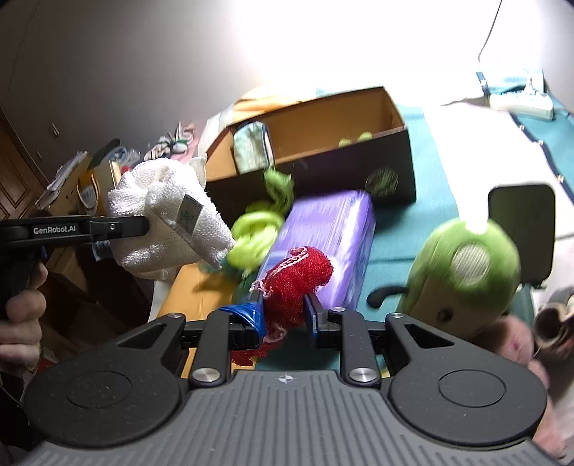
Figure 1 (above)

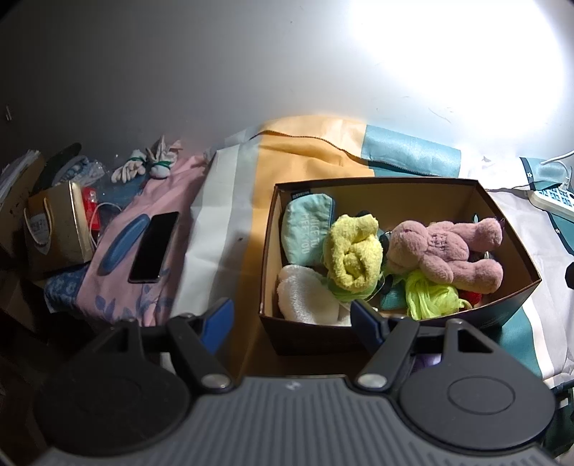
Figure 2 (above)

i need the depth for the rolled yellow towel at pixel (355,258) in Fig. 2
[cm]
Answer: Around 24.9 cm
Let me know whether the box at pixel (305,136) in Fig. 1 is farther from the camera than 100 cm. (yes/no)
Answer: No
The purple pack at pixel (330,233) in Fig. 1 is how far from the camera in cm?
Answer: Around 26.8 cm
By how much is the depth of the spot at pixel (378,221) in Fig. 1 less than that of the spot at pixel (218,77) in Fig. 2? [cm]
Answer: 17.9 cm
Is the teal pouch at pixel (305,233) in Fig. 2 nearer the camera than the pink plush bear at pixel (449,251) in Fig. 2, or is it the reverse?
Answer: The pink plush bear
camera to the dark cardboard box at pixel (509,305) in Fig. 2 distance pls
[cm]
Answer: Around 22.1 cm
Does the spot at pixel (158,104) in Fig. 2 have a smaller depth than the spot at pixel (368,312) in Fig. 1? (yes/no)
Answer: No
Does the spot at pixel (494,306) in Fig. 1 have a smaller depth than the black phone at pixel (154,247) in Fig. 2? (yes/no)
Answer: Yes
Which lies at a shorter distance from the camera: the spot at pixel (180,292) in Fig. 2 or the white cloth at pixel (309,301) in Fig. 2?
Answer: The white cloth at pixel (309,301) in Fig. 2
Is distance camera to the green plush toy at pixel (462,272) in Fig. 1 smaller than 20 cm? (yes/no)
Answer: Yes
